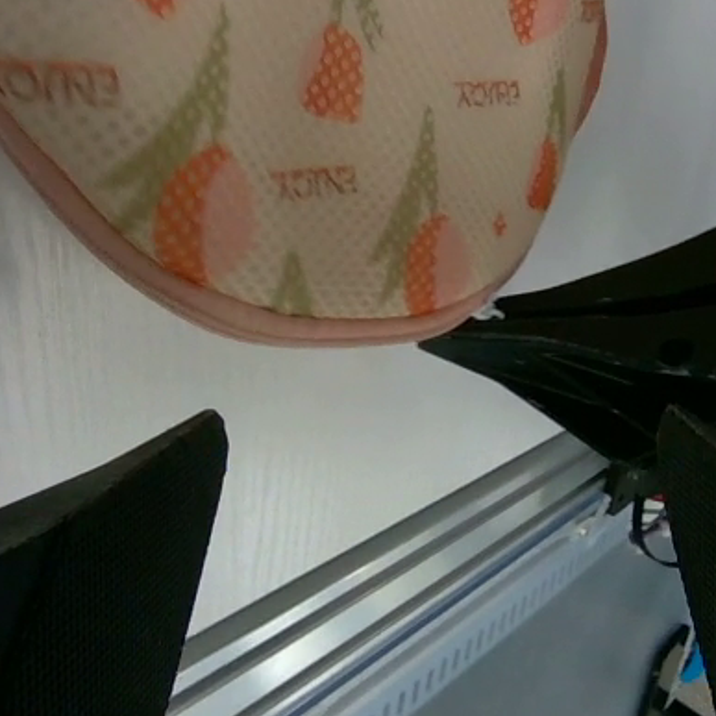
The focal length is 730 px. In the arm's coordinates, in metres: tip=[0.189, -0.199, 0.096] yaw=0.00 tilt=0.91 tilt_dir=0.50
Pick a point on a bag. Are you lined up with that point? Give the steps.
Bag: pixel (285, 84)
Spot straight below the gripper: (316, 356)
Offset right in the picture ~ 0.006 m (measured in the arm's xy plane; from this camera angle, the point appears left of the landing spot)
Offset up in the picture ~ 0.061 m
Picture right, in the arm's axes = (cos(yaw), sin(yaw)) = (cos(0.00), sin(0.00)) = (1.000, 0.000)
Picture up, in the arm's axes = (-sin(yaw), cos(yaw)) = (0.000, 1.000)
Move = offset right * picture right + offset up * picture up = 0.006 * (1.000, 0.000) + 0.061 * (0.000, 1.000) = (0.006, 0.061) m
Target = tip + move = (0.189, -0.199) + (0.006, 0.061) = (0.195, -0.138) m
Length of the move = sqrt(0.006**2 + 0.061**2) = 0.061 m
Lined up (within 0.02 m)? 0.061 >= 0.02, so no
